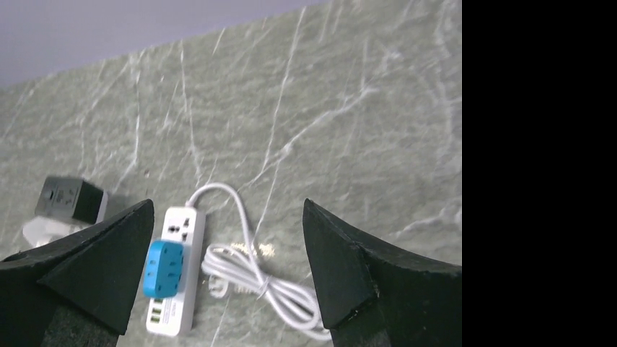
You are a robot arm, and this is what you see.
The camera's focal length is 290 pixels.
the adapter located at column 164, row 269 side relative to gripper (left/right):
left
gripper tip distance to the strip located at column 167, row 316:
10 inches
